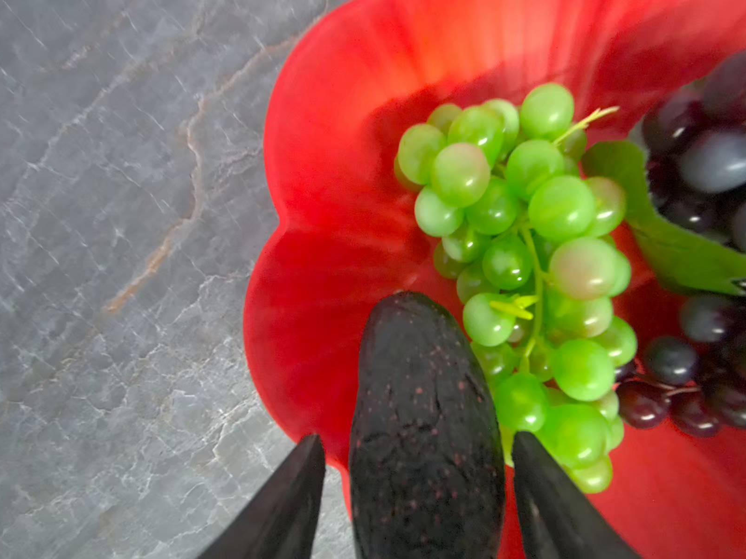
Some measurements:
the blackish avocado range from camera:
8.4 cm
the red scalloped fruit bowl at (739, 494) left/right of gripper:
right
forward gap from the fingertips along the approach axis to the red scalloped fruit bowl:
1.0 cm
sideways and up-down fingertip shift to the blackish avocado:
right: 0.5 cm; up: 1.3 cm
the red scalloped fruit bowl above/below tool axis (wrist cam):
down: 3.8 cm
